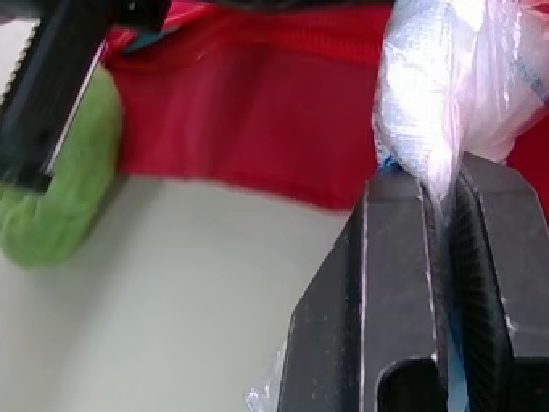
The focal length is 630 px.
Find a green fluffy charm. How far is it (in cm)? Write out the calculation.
Location: (39, 229)
Edges: (5, 254), (121, 117)
Span in pixels = √((121 − 5)² + (254 − 117)²) = 180 px
Real span ≈ 6.4 cm
Depth = focal length × real span / span in pixels = 630 × 6.4 / 180 = 22.4 cm
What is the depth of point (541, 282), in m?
0.064
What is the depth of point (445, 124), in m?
0.087
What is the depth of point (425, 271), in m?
0.066
